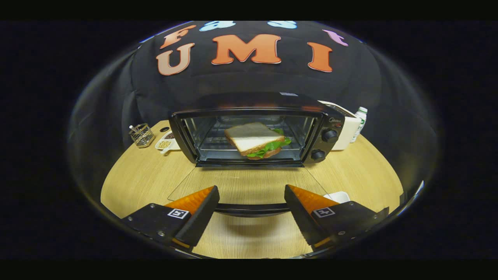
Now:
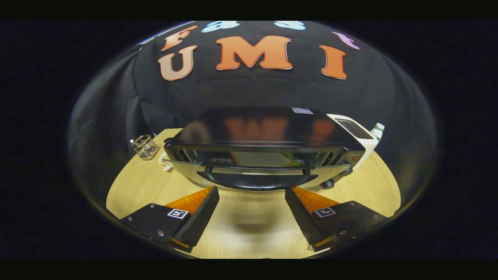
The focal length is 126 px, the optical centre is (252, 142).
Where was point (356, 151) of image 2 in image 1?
[336, 117]
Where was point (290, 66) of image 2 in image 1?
[279, 60]
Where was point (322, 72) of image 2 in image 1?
[309, 66]
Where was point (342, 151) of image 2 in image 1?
[323, 117]
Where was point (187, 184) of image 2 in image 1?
[183, 165]
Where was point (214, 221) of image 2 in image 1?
hidden
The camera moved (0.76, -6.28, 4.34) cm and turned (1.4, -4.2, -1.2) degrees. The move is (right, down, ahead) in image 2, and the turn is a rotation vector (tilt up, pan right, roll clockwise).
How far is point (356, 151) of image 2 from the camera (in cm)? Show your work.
In image 1: (336, 117)
Lens distortion: too large to triangulate
Depth ≈ 15.7 cm
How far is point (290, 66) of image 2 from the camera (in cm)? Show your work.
In image 1: (279, 60)
Lens distortion: too large to triangulate
Depth ≈ 48.4 cm
